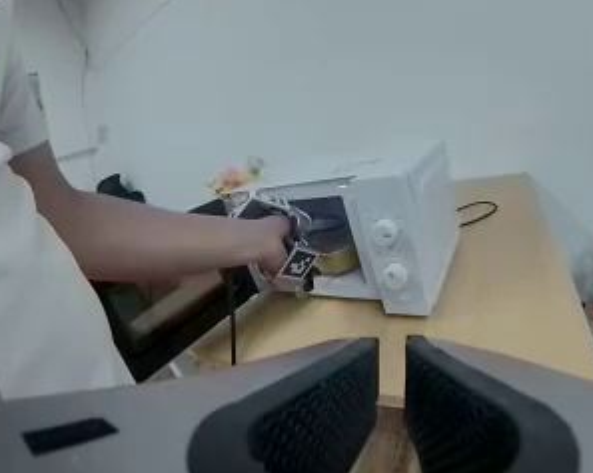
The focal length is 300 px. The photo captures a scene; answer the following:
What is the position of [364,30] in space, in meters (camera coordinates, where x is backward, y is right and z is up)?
(-1.009, 0.227, 0.810)

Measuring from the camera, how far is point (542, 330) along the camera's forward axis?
13.03 inches

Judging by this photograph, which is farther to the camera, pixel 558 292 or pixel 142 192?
pixel 142 192

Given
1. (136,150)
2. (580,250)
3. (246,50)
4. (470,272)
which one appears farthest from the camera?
(136,150)

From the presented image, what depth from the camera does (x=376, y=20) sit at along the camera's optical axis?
966 millimetres

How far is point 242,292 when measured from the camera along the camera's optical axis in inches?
27.55

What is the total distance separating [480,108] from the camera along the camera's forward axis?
0.88 metres

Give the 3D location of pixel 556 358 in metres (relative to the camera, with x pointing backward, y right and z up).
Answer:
(-0.285, 0.312, -0.173)

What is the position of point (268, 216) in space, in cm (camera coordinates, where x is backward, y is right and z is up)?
(-48.1, -4.3, 3.0)

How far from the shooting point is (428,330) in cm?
43.9

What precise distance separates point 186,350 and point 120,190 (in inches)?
85.68

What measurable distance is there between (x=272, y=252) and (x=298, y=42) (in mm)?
1149

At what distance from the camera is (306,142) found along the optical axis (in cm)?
136.9

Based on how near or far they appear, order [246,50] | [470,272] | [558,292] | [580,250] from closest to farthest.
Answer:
[558,292]
[470,272]
[580,250]
[246,50]

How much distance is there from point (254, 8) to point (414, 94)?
901 millimetres

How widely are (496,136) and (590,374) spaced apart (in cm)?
92.7

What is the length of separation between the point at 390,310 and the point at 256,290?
0.34 meters

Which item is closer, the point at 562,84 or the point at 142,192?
the point at 562,84

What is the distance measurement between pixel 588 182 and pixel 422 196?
902 mm

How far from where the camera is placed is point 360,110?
3.798 ft

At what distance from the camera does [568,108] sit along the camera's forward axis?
694 mm

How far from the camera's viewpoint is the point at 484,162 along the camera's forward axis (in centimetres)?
95.3

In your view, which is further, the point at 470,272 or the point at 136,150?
the point at 136,150
